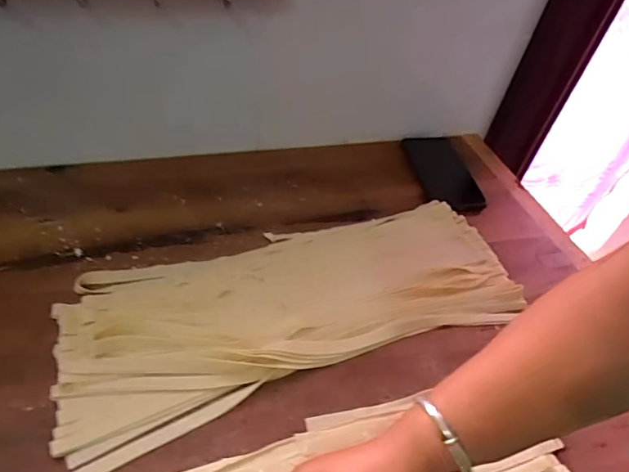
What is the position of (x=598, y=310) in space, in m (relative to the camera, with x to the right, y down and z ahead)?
(0.178, 0.047, 0.317)

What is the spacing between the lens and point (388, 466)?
29.2cm

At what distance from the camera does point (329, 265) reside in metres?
0.570

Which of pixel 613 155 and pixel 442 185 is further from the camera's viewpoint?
pixel 613 155

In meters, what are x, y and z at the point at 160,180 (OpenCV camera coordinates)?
(-0.212, -0.076, 0.651)

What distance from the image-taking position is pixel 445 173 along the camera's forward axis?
0.759 m

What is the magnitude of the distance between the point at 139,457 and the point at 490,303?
40.4 cm

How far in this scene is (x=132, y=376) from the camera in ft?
1.432

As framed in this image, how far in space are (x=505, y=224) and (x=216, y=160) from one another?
1.364 feet

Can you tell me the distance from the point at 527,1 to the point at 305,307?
0.519 metres

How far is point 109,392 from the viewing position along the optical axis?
424 millimetres

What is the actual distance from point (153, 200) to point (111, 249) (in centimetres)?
9.5

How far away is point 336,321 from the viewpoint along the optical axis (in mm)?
510

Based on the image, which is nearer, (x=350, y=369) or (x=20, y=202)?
(x=350, y=369)

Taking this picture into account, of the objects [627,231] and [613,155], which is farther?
[627,231]

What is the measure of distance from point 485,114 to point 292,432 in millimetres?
613

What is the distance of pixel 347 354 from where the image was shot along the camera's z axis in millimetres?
493

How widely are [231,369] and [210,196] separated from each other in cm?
27.3

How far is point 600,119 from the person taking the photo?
132.4 centimetres

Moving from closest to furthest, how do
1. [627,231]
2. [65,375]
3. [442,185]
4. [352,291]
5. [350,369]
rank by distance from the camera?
[65,375], [350,369], [352,291], [442,185], [627,231]

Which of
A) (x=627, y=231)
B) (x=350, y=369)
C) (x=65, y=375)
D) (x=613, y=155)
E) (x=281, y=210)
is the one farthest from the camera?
(x=627, y=231)

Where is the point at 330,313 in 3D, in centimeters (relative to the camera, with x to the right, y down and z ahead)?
(1.7, 8.3, 51.3)

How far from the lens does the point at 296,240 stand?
60.0 centimetres
